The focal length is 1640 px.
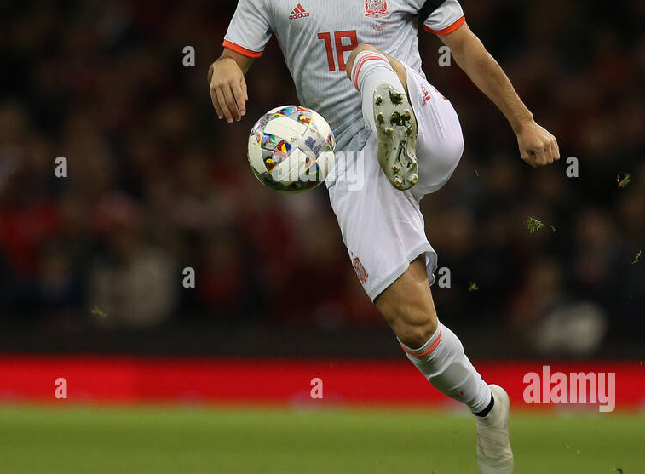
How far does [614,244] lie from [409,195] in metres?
6.36

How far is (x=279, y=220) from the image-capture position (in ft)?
48.7

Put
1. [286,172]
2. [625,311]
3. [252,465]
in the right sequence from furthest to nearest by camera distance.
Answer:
[625,311] > [252,465] > [286,172]

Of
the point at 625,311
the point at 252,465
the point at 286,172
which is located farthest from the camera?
the point at 625,311

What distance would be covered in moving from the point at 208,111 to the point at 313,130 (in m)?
8.86

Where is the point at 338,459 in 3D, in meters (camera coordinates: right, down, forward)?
(0.10, 1.44, 10.57)

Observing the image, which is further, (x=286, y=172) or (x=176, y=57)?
(x=176, y=57)

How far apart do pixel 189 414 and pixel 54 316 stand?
62.7 inches

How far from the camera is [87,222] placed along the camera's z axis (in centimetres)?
1463

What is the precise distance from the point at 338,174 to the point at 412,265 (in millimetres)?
555

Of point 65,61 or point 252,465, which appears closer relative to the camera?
point 252,465

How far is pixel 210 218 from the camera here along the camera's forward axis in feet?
48.5

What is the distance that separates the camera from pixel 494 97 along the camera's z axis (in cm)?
757

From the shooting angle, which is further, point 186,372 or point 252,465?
point 186,372

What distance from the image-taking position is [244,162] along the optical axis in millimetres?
15121

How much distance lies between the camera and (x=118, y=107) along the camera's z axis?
15888 millimetres

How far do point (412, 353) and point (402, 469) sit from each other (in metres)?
2.63

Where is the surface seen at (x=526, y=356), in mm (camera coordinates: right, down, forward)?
(1726, 1006, 13838)

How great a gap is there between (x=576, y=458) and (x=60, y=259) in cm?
556

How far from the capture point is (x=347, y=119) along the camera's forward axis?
25.1 feet

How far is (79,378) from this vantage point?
14675 millimetres

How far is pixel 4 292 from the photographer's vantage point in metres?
14.5

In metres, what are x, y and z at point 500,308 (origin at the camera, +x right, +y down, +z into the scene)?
(1.52, 0.61, 13.96)
